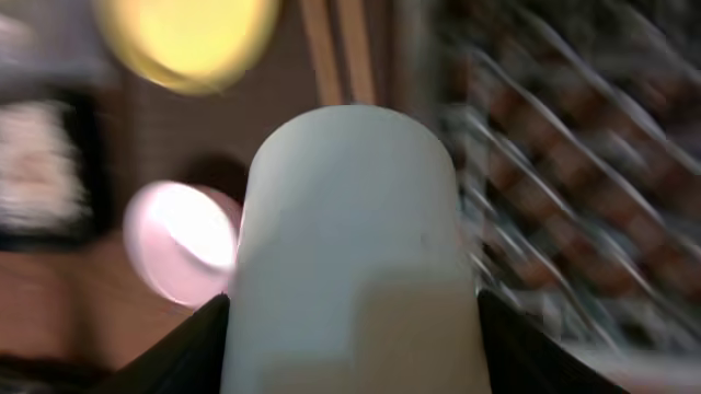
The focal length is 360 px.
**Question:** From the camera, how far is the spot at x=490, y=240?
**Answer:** 28 cm, roughly.

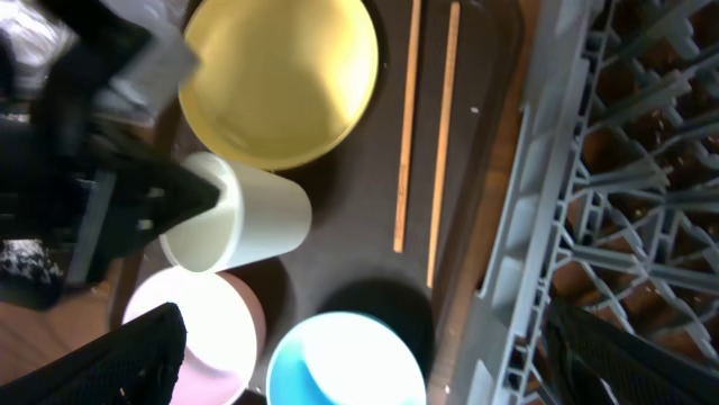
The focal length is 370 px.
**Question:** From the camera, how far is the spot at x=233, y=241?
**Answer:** 22 cm, roughly.

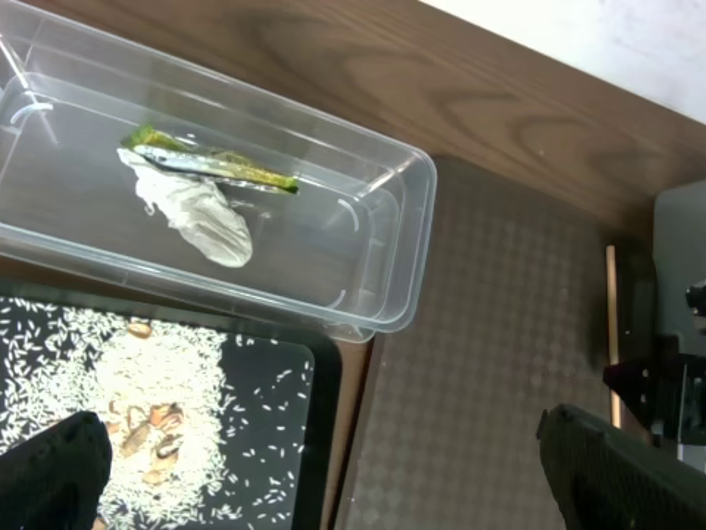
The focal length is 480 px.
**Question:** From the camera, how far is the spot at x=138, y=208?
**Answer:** 36 cm, roughly.

